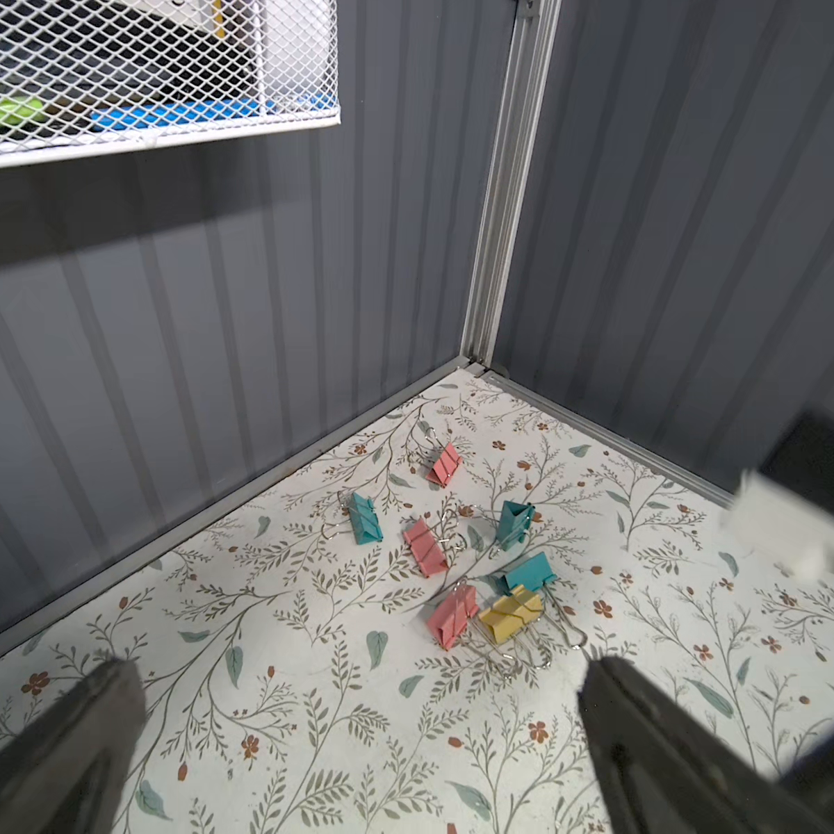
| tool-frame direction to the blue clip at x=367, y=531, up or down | Down. |
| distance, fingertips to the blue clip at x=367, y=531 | 0.375 m. |
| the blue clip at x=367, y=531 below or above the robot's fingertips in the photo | Above. |
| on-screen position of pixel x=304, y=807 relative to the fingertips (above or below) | Below. |
